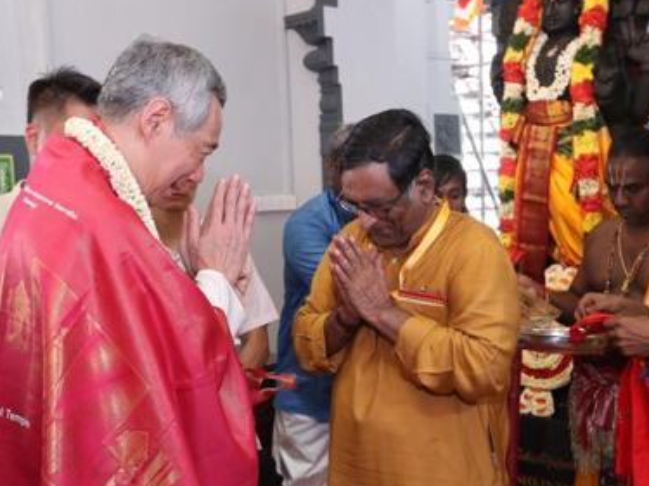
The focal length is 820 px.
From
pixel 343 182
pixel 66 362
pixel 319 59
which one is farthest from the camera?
pixel 319 59

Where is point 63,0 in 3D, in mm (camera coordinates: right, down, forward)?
(-1539, -1427, 4899)

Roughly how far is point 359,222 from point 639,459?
1075mm

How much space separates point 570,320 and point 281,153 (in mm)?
3307

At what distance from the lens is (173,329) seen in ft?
5.24

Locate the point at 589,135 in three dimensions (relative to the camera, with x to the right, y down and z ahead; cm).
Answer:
(136, -55, 420)

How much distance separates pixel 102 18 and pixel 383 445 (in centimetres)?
384

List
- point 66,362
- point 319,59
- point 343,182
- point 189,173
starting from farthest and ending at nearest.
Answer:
point 319,59 → point 343,182 → point 189,173 → point 66,362

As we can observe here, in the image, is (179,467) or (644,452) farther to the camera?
(644,452)

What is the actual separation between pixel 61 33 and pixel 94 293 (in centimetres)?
379

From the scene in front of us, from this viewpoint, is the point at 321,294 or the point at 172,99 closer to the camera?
the point at 172,99

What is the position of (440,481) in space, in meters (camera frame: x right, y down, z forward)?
(0.29, 0.60, 2.04)

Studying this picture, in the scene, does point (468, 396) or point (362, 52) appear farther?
point (362, 52)

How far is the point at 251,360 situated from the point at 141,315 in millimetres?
1338

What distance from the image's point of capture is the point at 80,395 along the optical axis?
4.91ft

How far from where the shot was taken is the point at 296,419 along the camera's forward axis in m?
2.97

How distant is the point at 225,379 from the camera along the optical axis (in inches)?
66.6

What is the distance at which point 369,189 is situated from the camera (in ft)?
6.97

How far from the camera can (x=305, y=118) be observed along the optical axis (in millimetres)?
5998

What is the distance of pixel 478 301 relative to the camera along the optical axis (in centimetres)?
203

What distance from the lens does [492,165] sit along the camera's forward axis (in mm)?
10119

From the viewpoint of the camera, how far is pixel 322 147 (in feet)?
19.4

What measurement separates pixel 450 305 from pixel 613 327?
57cm
